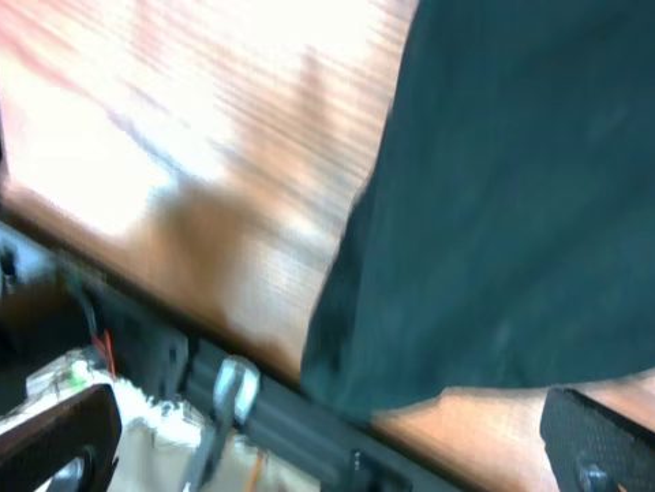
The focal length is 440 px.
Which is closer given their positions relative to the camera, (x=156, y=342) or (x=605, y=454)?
(x=605, y=454)

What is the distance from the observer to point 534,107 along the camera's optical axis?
0.596ft

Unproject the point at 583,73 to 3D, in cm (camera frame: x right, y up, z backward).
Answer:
(10.4, 7.0, -17.5)

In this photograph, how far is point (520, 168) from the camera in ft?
0.602

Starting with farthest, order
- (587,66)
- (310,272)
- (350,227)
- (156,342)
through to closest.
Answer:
(156,342)
(310,272)
(350,227)
(587,66)

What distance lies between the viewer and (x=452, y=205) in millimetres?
193

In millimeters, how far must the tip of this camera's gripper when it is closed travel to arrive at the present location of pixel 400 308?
112

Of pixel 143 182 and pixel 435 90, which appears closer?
pixel 435 90

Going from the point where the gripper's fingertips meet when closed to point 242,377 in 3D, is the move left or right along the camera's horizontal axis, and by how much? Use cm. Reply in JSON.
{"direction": "left", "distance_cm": 5.8}

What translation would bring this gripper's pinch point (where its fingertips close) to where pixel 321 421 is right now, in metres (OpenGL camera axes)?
(-0.006, -0.081, -0.197)

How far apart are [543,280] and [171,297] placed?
0.249 m

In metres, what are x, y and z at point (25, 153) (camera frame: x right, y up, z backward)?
(-0.222, 0.068, -0.328)

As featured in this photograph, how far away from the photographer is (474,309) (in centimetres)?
19.0

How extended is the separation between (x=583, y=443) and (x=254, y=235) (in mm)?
229

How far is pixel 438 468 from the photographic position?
11.27 inches

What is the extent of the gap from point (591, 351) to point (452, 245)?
73 mm

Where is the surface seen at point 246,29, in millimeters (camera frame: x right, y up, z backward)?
(-45, 120, -245)

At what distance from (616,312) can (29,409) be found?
309 millimetres

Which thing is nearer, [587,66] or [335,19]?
[587,66]

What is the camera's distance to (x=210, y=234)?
295mm

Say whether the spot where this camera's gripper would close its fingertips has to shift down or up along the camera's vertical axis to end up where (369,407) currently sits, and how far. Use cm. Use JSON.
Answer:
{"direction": "down", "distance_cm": 4.7}

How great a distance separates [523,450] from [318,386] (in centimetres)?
14.0

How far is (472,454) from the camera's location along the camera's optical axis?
280 mm

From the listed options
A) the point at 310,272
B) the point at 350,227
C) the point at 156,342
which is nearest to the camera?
the point at 350,227

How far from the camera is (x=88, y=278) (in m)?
0.313

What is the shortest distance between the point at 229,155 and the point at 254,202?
0.033 meters

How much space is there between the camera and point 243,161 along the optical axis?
0.271m
